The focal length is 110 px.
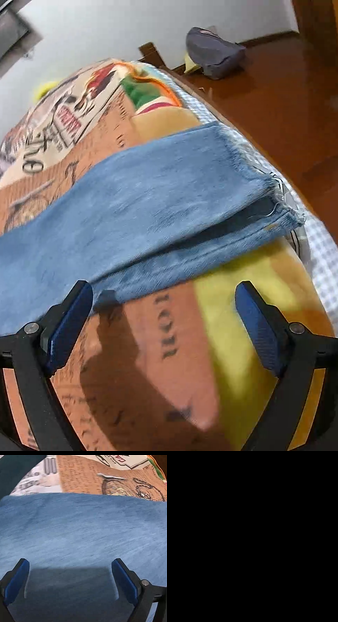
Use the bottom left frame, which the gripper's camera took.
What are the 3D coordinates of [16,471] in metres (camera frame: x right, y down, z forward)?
(-0.172, -0.174, 0.201)

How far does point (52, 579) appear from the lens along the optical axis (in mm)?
104

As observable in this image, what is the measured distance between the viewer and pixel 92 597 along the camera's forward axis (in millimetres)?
99

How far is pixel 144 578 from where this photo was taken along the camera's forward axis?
4.31 inches

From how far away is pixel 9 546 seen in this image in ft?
0.39

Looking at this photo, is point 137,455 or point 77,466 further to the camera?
point 137,455

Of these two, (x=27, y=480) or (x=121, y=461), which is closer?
(x=27, y=480)

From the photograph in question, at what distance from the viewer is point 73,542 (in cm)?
13.1

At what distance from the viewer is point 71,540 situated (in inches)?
5.19

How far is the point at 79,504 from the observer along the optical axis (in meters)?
0.16

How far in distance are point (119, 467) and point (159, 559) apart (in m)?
0.35

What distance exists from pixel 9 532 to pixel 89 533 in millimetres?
112

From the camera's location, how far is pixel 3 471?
250 mm

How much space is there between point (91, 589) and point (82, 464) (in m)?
0.28

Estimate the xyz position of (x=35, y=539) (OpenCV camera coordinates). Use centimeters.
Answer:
(-6.0, 0.2, 12.7)

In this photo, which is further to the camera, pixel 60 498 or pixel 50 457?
pixel 50 457

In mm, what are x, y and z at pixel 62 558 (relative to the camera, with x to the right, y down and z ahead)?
(-23, 22, 117)

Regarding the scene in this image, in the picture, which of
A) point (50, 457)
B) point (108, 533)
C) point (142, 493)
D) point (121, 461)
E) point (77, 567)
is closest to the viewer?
point (77, 567)

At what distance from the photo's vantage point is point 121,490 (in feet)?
0.84

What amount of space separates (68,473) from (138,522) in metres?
0.18

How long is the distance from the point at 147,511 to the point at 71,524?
163 mm

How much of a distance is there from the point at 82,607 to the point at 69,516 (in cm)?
11.8

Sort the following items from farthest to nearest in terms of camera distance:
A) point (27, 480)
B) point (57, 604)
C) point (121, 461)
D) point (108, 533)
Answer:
1. point (121, 461)
2. point (27, 480)
3. point (108, 533)
4. point (57, 604)
